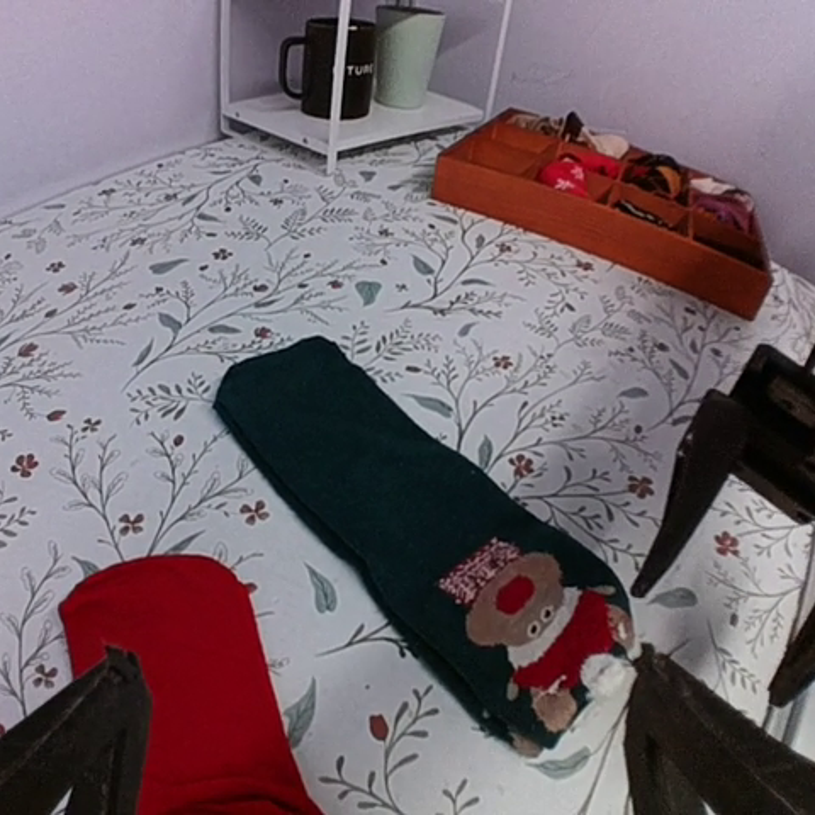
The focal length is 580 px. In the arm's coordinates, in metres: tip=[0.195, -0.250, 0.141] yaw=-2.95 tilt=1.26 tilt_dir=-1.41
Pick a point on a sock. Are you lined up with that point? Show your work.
Sock: pixel (510, 610)
Going straight down, the gripper lands at: (343, 791)
Error right in the image ≈ 0.068 m
Error up in the image ≈ 0.076 m
Image right, in the arm's axes = (cos(yaw), sin(yaw)) = (cos(-2.95), sin(-2.95)) = (-0.982, -0.190)
Image up, in the arm's axes = (-sin(yaw), cos(yaw)) = (0.190, -0.982)
Move = error right · image right + error up · image up = 0.068 · (-0.982, -0.190) + 0.076 · (0.190, -0.982) = (-0.052, -0.088) m
Target = tip + move = (0.195, -0.250) + (-0.052, -0.088) = (0.143, -0.338) m
Distance to move = √((-0.052)² + (-0.088)²) = 0.102 m
Lined up (within 0.02 m)? 0.102 ≥ 0.02, so no
